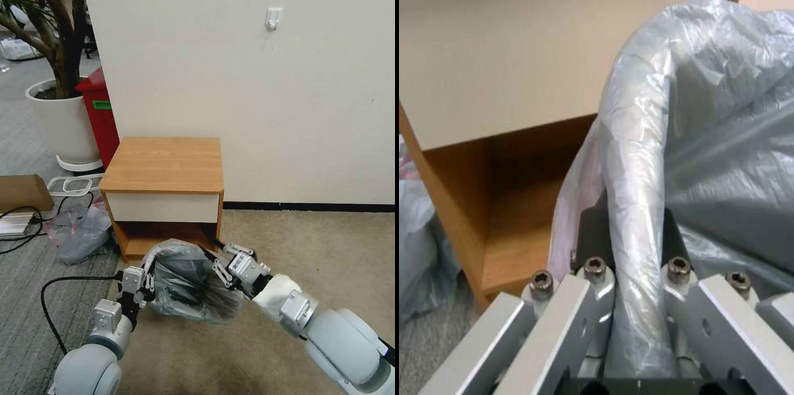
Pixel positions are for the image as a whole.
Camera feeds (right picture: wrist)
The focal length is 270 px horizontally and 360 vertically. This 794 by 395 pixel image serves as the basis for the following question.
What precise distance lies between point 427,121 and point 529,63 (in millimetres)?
121

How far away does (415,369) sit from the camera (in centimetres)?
43.8

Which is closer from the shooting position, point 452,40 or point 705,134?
point 705,134

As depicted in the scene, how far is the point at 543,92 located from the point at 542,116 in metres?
0.021

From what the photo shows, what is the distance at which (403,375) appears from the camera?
1.423 ft

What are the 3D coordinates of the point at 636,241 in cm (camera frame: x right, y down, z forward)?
(1.5, 1.2, 9.7)

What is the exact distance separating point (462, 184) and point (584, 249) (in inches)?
14.54

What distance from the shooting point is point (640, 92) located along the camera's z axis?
0.115 metres

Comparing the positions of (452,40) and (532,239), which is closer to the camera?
(452,40)

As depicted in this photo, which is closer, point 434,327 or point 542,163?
point 434,327

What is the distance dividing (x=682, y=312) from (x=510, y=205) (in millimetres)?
514

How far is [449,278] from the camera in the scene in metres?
0.507

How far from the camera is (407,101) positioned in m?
0.274

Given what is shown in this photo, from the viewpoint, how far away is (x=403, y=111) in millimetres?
280

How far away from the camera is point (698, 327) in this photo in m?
0.083

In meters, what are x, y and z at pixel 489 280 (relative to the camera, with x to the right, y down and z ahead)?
(-0.180, 0.105, 0.449)

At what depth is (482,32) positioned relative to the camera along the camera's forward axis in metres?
0.259
